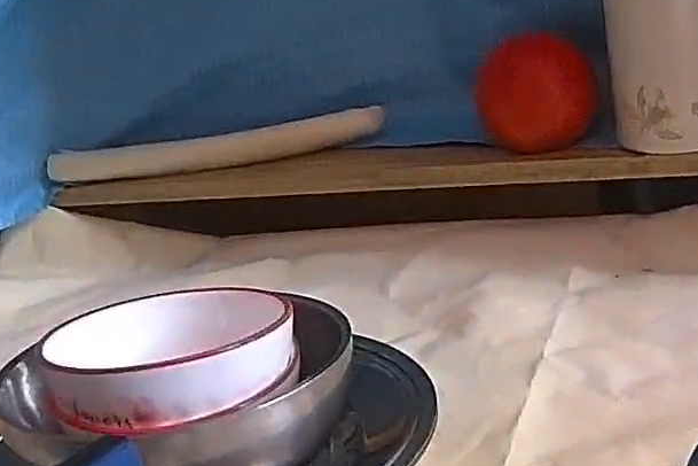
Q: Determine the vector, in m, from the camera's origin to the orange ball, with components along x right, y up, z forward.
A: (0.066, 0.083, 0.466)
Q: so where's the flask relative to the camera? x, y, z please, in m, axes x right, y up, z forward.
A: (0.131, 0.099, 0.425)
